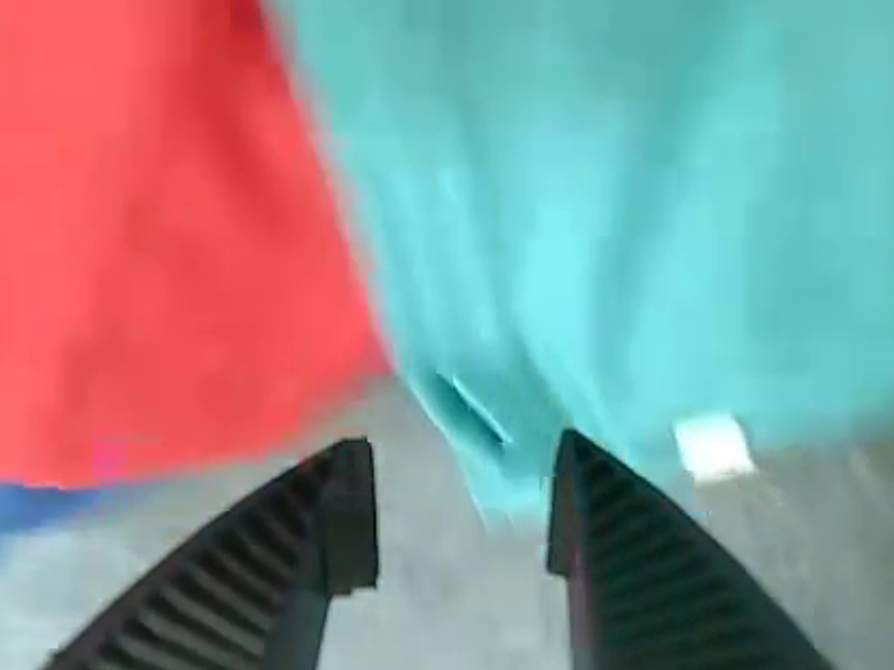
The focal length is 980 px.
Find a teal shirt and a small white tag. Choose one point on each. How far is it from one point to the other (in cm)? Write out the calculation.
Teal shirt: at (716, 95), depth ≈ 19.3 cm
Small white tag: at (710, 439), depth ≈ 22.0 cm
Gap in the image plane ≈ 7.2 cm
Depth gap = 22.0 - 19.3 = 2.7 cm
Total distance = √(gap in the image plane² + depth gap²) = √(7.2² + 2.7²) = 7.7 cm
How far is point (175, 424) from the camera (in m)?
0.190
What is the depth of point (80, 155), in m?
0.173
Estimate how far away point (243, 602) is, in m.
0.100
